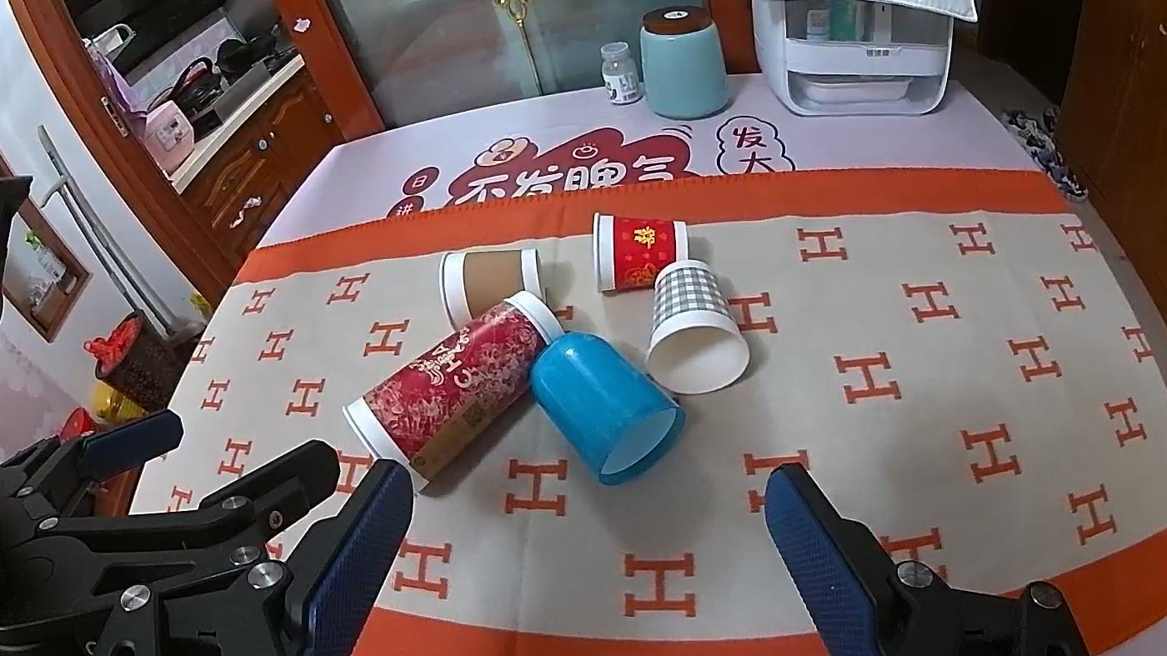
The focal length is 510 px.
Operator: Counting items across the picture from one side, which side, right or left, should you count from for the teal canister to be counted after the tall red patterned cup located at (438, 403)?
Robot: left
Operator: Which side of the small bottle located at (618, 67), right or left in the camera view, faces away from the tall red patterned cup located at (438, 403)?
Robot: right
Operator: Relative to the blue cup located at (614, 418), does the teal canister belong to the foreground or the background of the shot?
Robot: the background
Operator: Assuming they are the same real size, which would fill more of this camera's frame, the small bottle located at (618, 67) or the tall red patterned cup located at (438, 403)?
Robot: the tall red patterned cup
